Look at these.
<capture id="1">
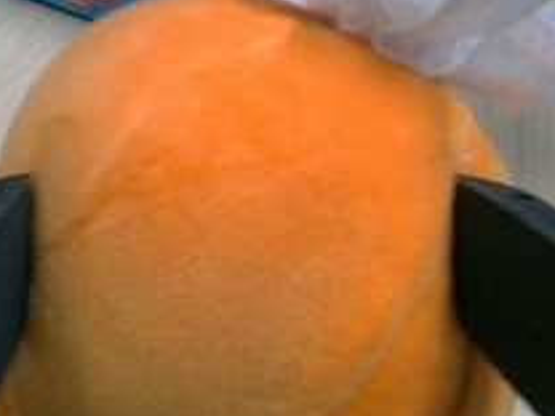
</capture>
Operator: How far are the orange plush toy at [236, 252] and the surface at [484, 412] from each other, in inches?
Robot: 2
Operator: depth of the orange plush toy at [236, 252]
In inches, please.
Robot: 3
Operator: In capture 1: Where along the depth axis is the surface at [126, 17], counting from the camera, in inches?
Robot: 4
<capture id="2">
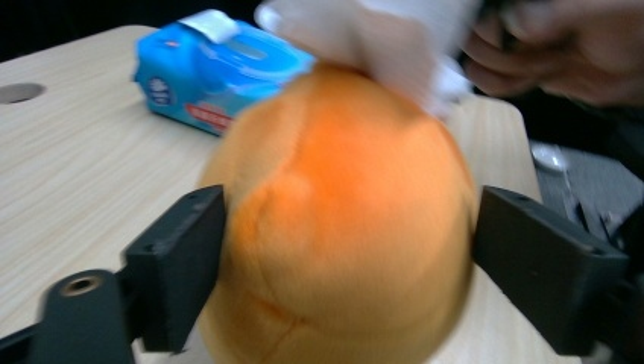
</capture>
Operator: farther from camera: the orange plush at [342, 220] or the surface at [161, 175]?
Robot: surface at [161, 175]
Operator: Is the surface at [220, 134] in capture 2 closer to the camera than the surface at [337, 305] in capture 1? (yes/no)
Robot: no
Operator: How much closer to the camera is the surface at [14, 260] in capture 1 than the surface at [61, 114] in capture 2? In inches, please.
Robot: 9
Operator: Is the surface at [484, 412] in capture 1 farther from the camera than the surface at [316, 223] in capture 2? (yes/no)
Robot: yes
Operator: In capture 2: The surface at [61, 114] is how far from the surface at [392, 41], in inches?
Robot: 14
